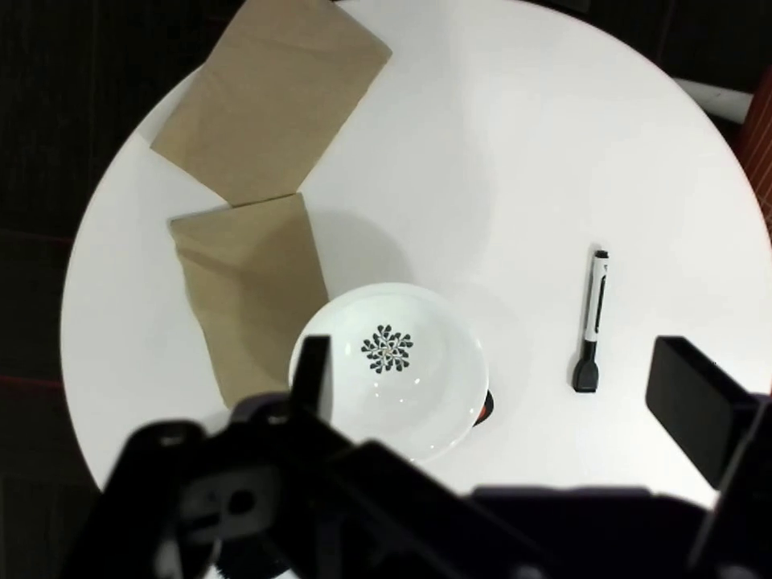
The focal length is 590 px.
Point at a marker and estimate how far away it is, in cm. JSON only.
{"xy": [592, 322], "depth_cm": 48.5}
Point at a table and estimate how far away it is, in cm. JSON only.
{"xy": [542, 153], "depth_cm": 45.0}
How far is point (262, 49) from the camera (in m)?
0.423
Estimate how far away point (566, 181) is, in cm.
45.6
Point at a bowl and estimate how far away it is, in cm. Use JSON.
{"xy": [405, 385], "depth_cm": 49.0}
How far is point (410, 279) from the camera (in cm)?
47.4
